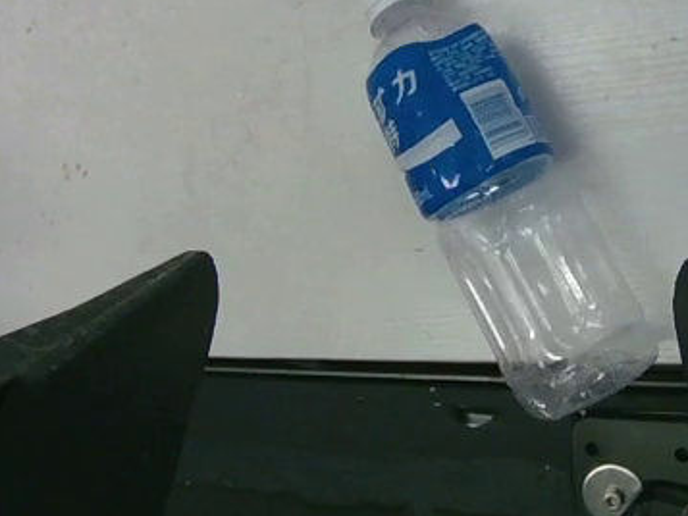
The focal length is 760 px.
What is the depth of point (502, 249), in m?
0.340
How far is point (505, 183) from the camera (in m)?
0.323
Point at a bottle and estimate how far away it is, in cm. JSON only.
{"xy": [552, 303], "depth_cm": 33.7}
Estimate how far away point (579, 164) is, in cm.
35.5
